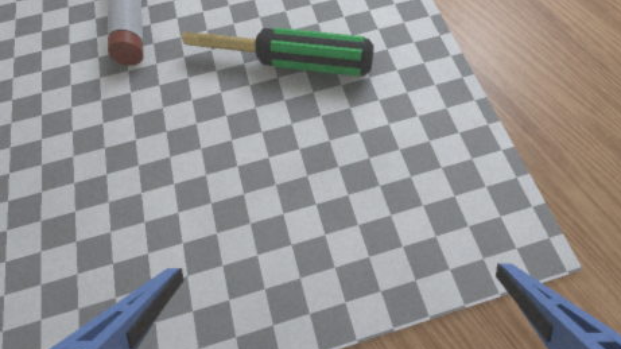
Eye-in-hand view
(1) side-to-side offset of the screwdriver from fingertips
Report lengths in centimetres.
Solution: 2.1 centimetres to the left
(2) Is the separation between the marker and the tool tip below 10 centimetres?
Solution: no
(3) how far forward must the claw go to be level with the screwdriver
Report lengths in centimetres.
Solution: approx. 10.3 centimetres
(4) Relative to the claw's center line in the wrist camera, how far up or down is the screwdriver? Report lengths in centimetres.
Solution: 7.6 centimetres up
